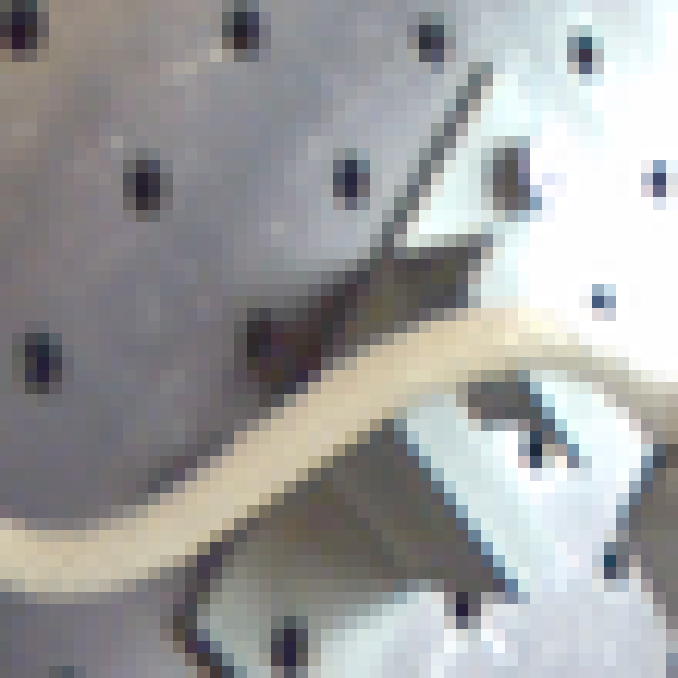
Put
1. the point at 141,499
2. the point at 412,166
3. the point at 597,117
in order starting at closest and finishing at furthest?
1. the point at 141,499
2. the point at 412,166
3. the point at 597,117

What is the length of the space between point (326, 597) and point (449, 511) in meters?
0.03

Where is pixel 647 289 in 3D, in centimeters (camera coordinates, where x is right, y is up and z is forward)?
(5.8, 0.7, 24.2)

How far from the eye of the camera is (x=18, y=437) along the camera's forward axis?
0.17 meters

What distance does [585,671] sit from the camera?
22.9 cm

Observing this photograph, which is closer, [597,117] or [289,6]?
[289,6]

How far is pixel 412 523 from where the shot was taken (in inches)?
7.46

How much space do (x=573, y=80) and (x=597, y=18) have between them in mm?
12

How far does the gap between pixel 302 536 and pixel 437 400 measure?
29 mm

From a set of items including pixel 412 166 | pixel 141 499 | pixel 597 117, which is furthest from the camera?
pixel 597 117

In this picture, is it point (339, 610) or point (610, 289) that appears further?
point (610, 289)

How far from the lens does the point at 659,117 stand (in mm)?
245

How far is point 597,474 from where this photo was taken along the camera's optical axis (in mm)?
233

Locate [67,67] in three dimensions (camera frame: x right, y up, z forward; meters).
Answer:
(-0.038, 0.029, 0.179)

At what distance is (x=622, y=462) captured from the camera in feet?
0.77

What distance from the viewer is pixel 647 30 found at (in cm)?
24.4

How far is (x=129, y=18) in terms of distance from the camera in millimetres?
185

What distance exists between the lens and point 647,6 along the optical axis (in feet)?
0.80

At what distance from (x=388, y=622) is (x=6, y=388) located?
0.218 ft

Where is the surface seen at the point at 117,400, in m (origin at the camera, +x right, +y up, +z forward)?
(-0.031, -0.006, 0.182)

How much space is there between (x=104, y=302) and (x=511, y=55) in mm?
84

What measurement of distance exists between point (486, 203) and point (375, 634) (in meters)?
0.06

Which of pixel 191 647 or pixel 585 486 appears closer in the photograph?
pixel 191 647
